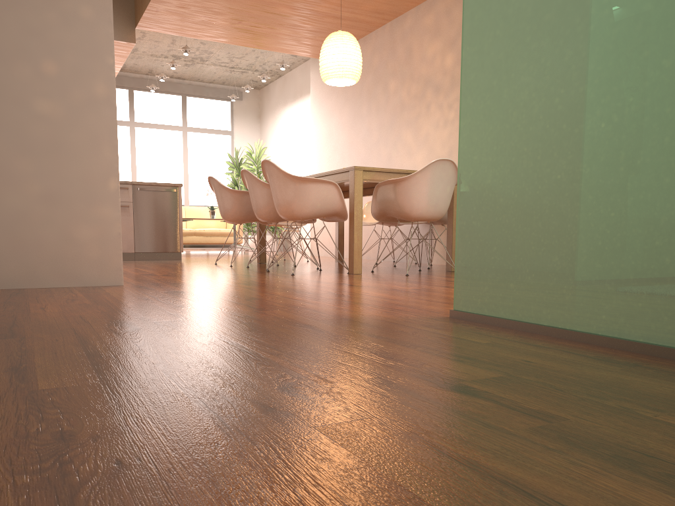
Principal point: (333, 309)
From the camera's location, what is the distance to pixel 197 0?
6.23 metres

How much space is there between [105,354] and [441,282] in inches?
104

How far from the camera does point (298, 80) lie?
1073 cm

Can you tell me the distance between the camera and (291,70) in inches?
431

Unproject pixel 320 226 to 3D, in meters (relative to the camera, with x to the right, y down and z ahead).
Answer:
(-0.19, -1.23, 8.68)

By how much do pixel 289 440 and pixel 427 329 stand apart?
41.3 inches

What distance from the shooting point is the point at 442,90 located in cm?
605

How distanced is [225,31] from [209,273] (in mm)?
4118

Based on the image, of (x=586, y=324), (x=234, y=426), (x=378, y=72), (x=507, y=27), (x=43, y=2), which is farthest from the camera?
(x=378, y=72)

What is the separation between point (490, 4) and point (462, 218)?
2.21 ft

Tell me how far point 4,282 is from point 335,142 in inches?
229

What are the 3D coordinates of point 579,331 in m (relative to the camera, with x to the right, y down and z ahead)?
(0.68, 0.06, 1.60)

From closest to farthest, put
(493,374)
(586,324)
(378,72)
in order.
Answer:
(493,374) → (586,324) → (378,72)

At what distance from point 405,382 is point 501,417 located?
0.83 ft

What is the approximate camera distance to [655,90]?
1.38 m

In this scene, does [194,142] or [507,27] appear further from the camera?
[194,142]

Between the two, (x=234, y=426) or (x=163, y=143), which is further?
(x=163, y=143)

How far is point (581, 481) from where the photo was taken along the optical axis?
0.68m

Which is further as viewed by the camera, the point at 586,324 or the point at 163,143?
the point at 163,143

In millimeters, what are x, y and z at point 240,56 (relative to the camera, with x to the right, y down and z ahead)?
(-1620, -4409, 10154)

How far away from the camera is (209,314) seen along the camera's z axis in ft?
6.93

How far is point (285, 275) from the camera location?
434 centimetres

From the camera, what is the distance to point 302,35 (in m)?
7.31
